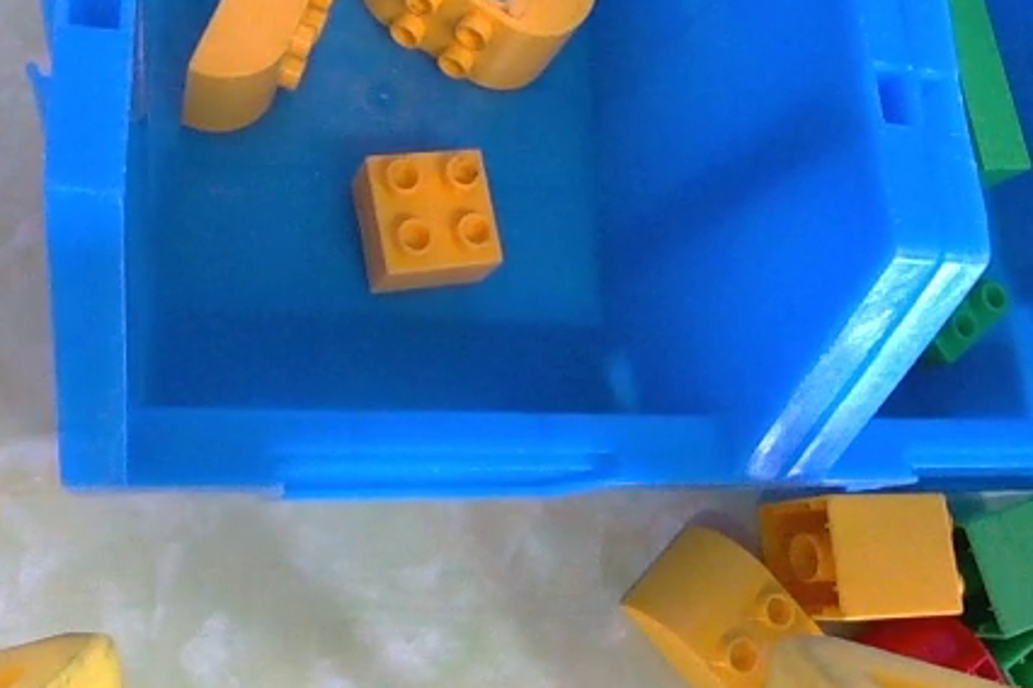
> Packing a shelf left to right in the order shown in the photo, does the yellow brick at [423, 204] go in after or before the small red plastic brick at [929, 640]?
Before.
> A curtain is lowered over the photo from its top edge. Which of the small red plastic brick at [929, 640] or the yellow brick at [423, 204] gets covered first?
The yellow brick.
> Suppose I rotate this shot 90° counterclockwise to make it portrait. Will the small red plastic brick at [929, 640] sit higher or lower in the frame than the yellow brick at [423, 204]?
Higher.
